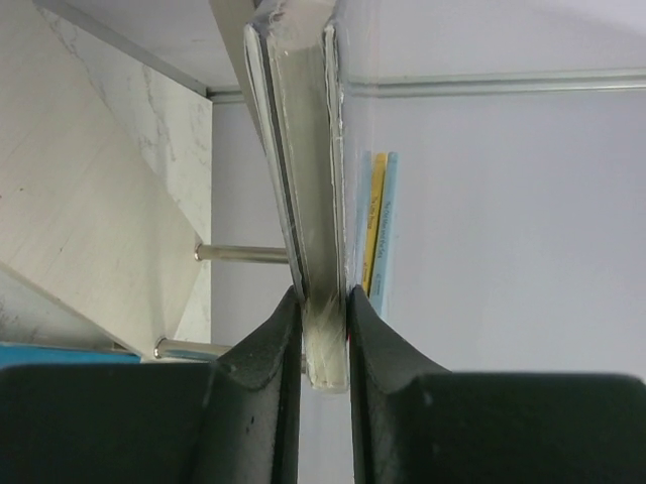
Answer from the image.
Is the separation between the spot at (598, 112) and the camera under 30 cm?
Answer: no
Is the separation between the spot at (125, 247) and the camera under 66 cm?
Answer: yes
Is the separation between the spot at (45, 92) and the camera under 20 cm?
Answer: no
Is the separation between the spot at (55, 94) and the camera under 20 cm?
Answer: no
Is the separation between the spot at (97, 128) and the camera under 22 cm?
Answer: no
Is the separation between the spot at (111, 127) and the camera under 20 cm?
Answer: no
